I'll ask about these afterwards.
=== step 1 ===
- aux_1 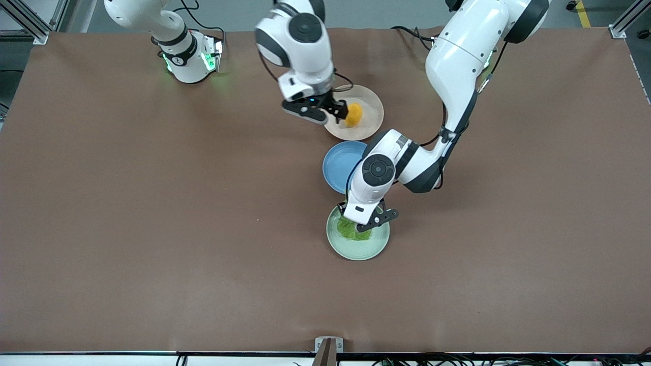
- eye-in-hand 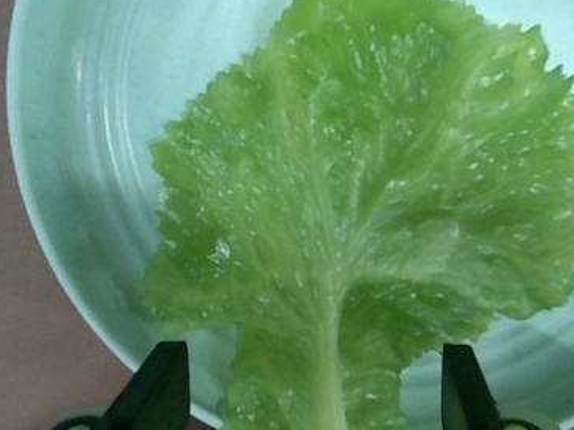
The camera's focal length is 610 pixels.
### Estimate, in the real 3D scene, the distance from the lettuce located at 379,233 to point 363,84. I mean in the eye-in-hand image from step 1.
Around 1.5 inches.

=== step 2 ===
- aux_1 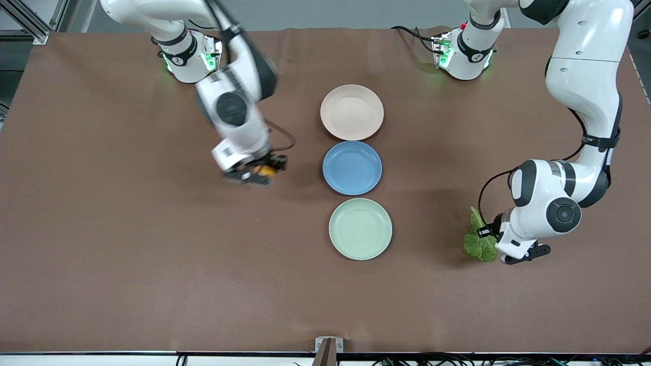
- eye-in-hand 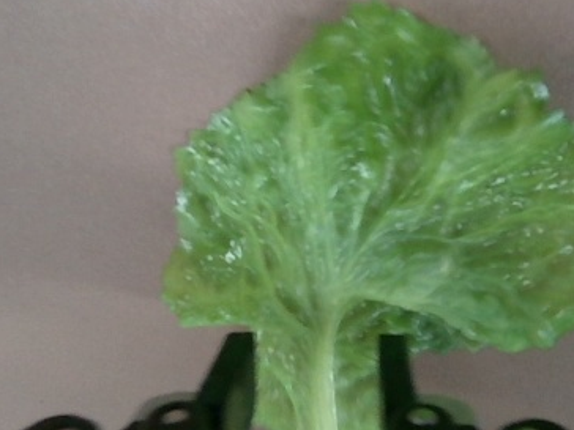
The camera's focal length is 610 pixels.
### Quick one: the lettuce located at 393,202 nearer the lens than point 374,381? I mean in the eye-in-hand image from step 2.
Yes.

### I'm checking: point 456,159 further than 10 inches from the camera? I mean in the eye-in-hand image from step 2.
No.

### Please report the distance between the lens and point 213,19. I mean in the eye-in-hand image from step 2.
6.9 inches or so.

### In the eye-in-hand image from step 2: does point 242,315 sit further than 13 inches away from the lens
No.

